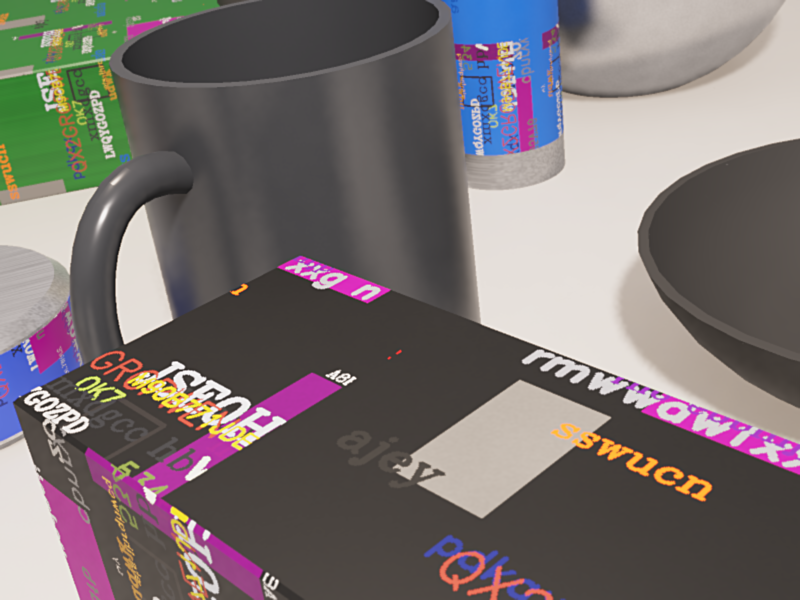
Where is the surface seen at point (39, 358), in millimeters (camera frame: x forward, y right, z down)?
(315, -103, 17)

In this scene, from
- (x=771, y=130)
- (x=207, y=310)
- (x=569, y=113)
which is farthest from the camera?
(x=569, y=113)

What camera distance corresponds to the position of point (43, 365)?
31.7 centimetres

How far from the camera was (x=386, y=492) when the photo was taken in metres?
0.151

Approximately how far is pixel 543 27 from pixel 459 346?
0.261 m

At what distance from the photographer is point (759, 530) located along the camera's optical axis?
13.6 cm

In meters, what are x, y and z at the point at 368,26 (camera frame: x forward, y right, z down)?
(0.305, -0.009, -0.076)

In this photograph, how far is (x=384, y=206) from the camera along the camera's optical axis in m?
0.255

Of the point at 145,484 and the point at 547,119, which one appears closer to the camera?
the point at 145,484

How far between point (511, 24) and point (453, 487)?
0.949ft

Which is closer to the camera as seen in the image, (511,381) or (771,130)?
(511,381)

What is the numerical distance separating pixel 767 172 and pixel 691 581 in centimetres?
24.1

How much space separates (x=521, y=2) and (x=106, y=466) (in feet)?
0.948

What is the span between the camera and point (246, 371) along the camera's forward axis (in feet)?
0.605

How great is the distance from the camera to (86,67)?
47.2cm

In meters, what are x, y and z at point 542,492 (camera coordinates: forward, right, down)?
(0.147, 0.019, 0.026)

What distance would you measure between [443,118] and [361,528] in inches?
5.46

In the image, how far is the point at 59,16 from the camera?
0.559m

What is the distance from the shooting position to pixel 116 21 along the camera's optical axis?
0.533m

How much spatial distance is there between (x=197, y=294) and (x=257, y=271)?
0.021 metres

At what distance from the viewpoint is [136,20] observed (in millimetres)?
530

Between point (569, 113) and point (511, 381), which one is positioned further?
point (569, 113)

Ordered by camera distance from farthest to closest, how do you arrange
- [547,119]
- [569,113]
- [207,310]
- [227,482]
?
[569,113] > [547,119] > [207,310] > [227,482]
